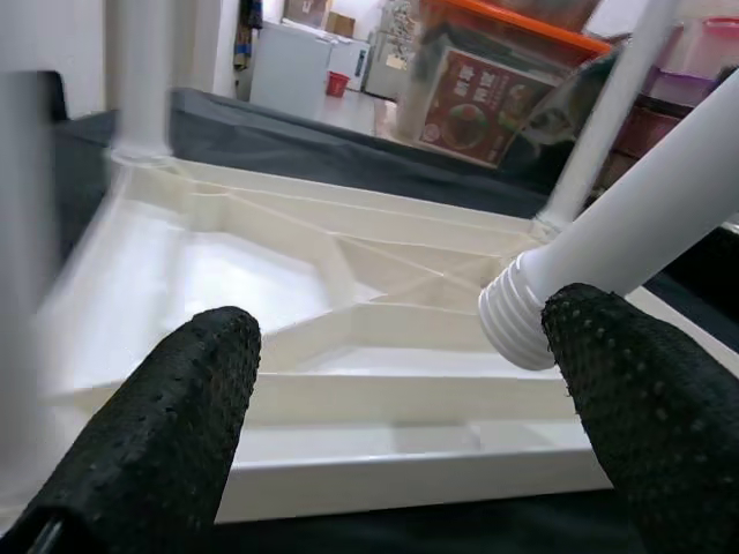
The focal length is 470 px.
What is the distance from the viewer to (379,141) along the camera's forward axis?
73.3 cm

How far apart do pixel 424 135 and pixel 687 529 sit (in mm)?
848

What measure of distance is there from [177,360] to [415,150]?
72.6 centimetres

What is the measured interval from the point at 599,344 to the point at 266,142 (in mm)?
643

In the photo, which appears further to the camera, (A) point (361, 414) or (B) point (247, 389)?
(A) point (361, 414)

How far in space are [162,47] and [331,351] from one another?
25.6 cm

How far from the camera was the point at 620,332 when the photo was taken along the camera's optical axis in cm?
7.7

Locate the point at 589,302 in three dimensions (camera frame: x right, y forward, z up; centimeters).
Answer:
(4.0, 8.8, -0.5)

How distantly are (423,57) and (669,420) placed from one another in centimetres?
82.8

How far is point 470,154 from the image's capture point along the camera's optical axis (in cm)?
87.2

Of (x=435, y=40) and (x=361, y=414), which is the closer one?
(x=361, y=414)

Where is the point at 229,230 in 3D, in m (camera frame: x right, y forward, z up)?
(-0.101, 0.324, 0.033)

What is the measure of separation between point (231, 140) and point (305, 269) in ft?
1.329

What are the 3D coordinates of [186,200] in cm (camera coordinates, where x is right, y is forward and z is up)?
(-13.2, 32.8, 5.5)

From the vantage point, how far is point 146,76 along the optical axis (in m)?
0.332

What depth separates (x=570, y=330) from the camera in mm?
90

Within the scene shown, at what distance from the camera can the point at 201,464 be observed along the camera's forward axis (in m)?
0.068

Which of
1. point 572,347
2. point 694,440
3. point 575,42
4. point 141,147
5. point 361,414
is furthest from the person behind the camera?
point 575,42

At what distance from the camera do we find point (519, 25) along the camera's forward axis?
2.489ft

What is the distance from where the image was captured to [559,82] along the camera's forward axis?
2.662 feet

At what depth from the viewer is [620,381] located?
2.94 inches

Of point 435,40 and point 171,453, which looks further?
point 435,40

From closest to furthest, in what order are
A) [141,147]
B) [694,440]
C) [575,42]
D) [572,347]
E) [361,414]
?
1. [694,440]
2. [572,347]
3. [361,414]
4. [141,147]
5. [575,42]
